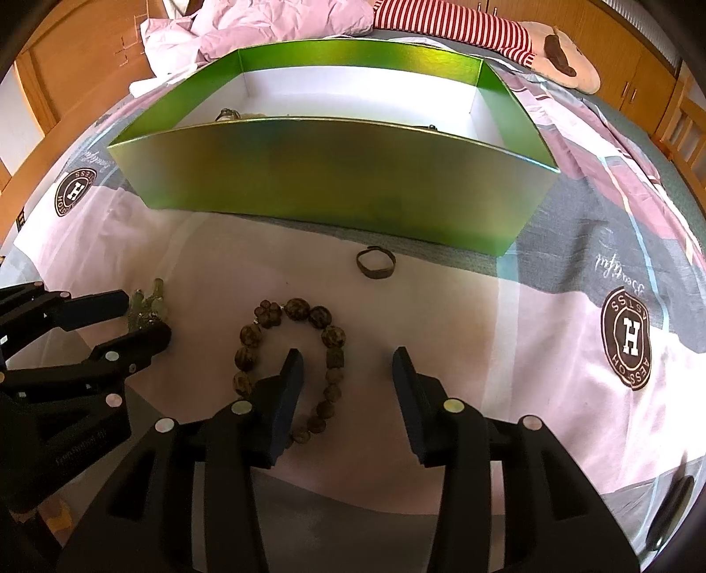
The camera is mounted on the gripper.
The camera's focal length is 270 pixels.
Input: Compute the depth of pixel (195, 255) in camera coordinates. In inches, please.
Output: approximately 6.1 in
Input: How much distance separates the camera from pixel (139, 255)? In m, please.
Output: approximately 0.156 m
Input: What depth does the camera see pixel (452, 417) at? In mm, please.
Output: approximately 70 mm
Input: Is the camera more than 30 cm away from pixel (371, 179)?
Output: nope
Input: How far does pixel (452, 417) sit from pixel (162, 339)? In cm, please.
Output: approximately 14.1 cm
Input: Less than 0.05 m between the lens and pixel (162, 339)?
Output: nope
